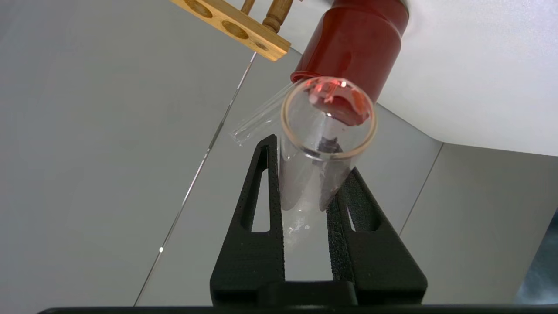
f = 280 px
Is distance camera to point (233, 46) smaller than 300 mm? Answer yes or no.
no
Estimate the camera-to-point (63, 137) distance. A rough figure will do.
approximately 371 mm
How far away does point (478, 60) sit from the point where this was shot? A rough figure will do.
approximately 259 mm
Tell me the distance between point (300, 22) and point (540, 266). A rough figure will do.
approximately 878 mm
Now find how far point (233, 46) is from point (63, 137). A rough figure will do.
approximately 263 mm
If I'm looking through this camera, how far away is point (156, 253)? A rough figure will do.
approximately 436 mm
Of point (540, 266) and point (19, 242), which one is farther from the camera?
point (540, 266)
